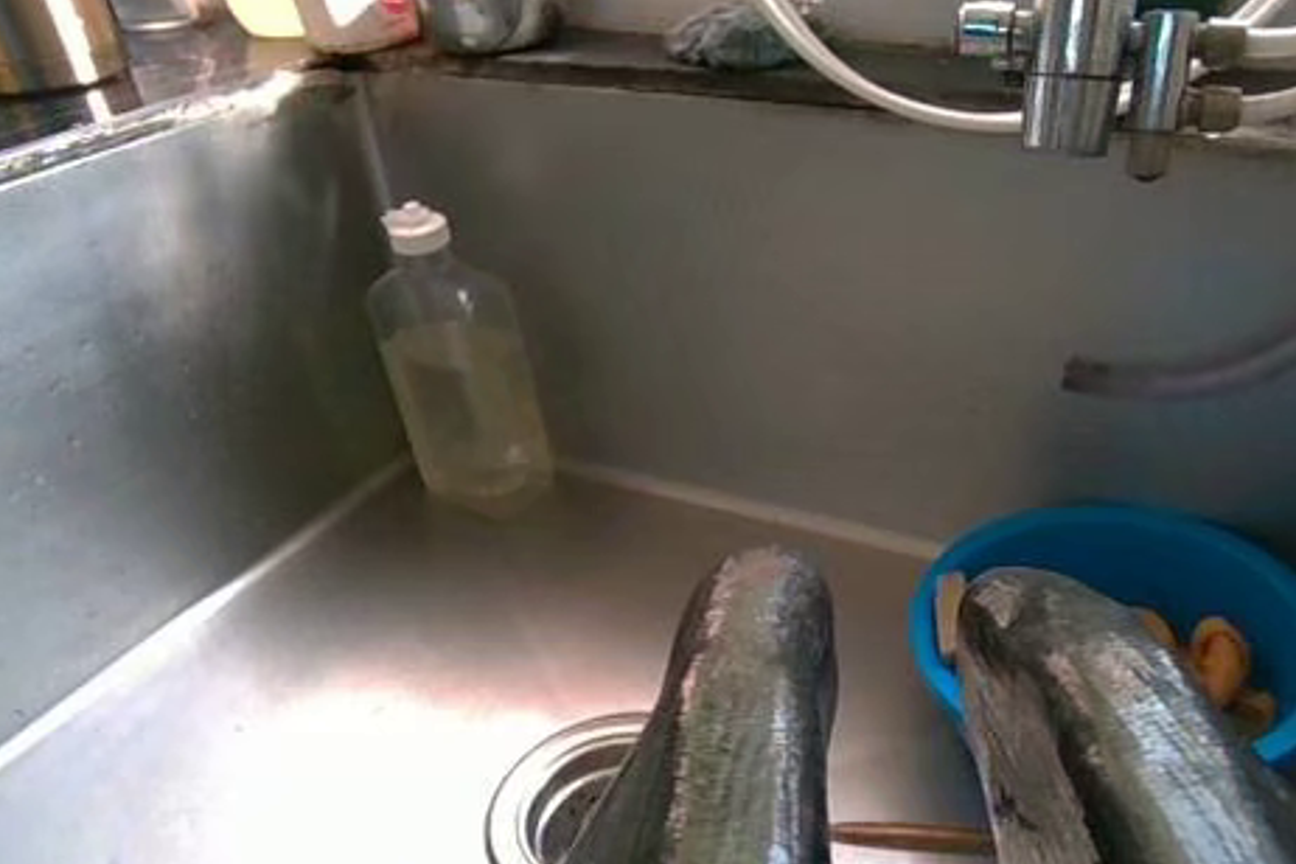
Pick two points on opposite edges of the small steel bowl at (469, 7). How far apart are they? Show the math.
Real size ≈ 7.0 cm
Edges: (416, 7), (559, 7)
Size in pixels = 559 - 416 = 143 px
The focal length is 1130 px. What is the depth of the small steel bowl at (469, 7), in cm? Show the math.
Distance from the camera = focal length · real size / size in pixels = 1130 · 7.0 / 143 = 55.3 cm
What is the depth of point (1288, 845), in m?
0.061
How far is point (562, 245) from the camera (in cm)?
57.9
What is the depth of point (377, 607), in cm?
57.0
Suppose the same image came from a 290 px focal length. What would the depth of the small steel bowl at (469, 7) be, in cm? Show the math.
Distance from the camera = focal length · real size / size in pixels = 290 · 7.0 / 143 = 14.2 cm
